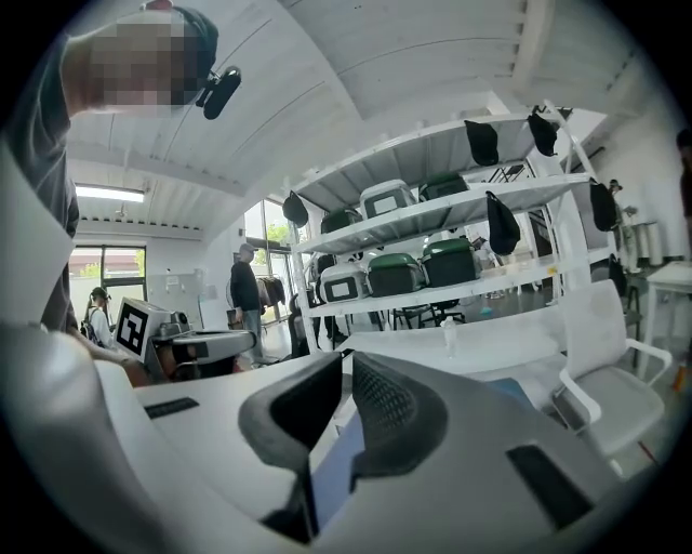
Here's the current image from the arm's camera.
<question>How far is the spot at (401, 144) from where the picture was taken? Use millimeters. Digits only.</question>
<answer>748</answer>
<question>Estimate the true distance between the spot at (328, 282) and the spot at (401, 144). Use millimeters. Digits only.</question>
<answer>975</answer>
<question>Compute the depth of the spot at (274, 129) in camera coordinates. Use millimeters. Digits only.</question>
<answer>1336</answer>
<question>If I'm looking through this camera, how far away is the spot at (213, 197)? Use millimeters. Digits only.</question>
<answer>2118</answer>
